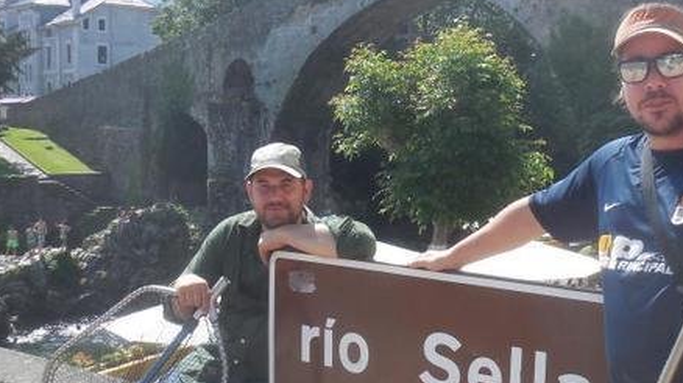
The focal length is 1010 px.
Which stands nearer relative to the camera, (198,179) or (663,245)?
(663,245)

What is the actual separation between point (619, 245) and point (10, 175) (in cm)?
3224

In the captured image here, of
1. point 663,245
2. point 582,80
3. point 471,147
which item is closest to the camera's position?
point 663,245

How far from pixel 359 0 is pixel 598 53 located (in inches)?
275

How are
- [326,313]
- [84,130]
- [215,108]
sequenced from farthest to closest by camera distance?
[84,130] > [215,108] > [326,313]

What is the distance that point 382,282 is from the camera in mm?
2602

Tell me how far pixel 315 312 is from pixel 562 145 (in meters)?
20.3

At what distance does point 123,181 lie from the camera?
3419 centimetres

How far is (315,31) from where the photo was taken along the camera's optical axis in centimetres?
2516

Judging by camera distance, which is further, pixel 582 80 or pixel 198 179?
pixel 198 179

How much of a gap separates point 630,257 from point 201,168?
32101 mm

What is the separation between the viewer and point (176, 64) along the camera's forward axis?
3071 cm

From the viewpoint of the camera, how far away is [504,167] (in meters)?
15.0

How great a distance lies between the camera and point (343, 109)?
16392mm

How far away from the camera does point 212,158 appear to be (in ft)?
96.5

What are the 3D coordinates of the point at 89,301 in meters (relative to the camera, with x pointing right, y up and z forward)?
(-6.09, -2.67, 24.61)

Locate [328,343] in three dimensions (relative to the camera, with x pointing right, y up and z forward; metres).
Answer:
(-0.04, -0.42, 2.75)

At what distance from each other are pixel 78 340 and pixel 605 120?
15135 millimetres

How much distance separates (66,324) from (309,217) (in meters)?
21.8

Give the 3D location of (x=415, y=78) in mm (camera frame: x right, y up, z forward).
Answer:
(1141, 1728, 15582)

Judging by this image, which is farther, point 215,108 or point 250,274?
point 215,108

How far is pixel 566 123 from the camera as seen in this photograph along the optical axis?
815 inches

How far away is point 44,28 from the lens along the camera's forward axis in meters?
68.1
